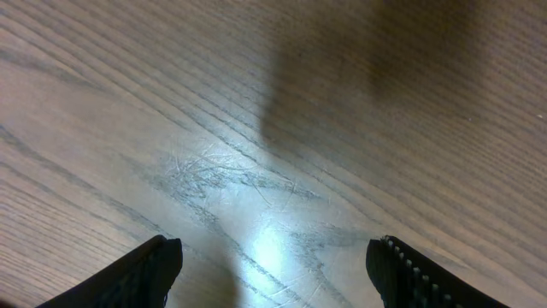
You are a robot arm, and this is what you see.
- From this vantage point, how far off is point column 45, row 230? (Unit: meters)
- roughly 0.198 meters
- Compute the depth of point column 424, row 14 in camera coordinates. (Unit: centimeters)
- roughly 14.3 centimeters
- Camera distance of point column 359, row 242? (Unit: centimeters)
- roughly 18.0 centimeters
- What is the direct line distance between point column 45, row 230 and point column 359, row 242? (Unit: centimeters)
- roughly 22.1 centimeters
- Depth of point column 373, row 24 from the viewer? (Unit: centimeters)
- roughly 14.6 centimeters
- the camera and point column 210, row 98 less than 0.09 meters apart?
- no
